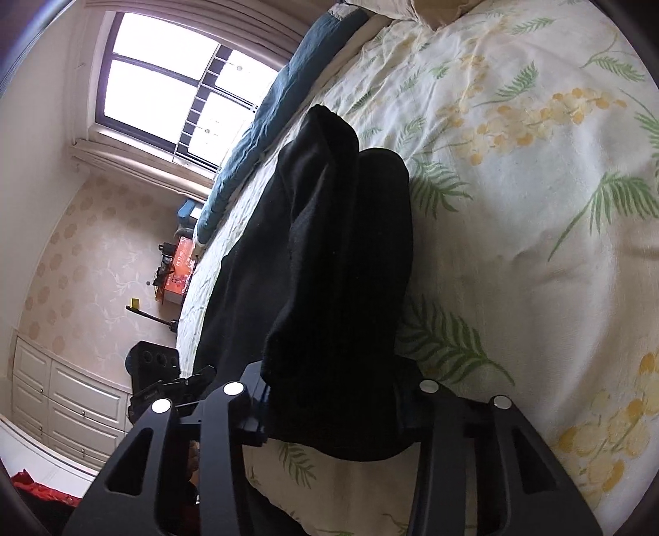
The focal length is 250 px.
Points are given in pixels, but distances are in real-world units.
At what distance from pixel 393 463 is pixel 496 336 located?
72 millimetres

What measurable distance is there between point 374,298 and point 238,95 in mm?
1957

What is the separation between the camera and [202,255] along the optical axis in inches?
54.50

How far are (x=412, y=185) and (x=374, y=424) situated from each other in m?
0.13

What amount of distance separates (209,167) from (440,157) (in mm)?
2388

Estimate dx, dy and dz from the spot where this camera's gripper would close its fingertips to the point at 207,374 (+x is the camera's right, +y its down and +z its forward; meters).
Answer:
(-0.131, 0.065, 0.097)

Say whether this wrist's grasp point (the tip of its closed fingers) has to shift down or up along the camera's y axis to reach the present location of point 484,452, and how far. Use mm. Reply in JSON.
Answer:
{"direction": "down", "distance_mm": 18}

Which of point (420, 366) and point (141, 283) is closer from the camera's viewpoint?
point (420, 366)

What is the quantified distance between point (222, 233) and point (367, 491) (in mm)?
968

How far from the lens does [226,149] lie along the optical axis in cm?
181.4

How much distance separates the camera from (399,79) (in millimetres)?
213

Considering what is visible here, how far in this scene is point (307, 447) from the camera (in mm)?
137

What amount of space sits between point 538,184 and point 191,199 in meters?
2.47

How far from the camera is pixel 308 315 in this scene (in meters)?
0.09

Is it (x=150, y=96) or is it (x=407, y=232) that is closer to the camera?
(x=407, y=232)

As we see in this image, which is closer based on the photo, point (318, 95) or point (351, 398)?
point (351, 398)

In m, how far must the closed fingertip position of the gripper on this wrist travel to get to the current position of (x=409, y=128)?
0.17

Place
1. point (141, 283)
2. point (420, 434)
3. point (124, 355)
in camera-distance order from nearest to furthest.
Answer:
point (420, 434), point (124, 355), point (141, 283)

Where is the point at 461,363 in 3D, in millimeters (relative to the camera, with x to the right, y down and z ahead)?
(50, 33, 85)

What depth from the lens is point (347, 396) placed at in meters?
0.10

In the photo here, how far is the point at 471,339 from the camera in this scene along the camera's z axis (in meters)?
0.09

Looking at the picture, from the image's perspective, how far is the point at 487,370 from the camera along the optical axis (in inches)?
2.98

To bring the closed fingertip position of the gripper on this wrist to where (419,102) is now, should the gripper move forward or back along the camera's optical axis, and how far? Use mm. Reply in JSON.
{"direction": "forward", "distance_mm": 34}

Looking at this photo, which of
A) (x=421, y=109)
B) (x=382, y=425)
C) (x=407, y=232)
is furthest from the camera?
(x=421, y=109)

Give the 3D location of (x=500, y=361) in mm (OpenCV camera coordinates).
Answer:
(61, 30, 73)

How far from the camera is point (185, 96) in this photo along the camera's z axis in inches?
52.32

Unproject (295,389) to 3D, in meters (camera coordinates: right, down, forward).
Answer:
(-0.014, 0.044, 0.092)
